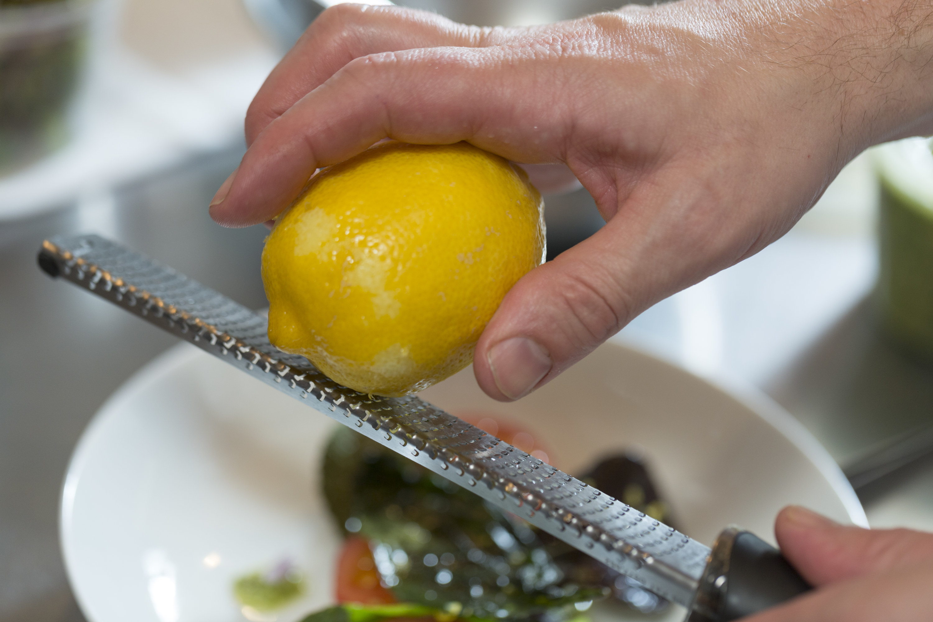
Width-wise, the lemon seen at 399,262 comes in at 6.4 centimeters.
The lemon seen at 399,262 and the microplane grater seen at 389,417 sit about 5.1 centimeters from each other.
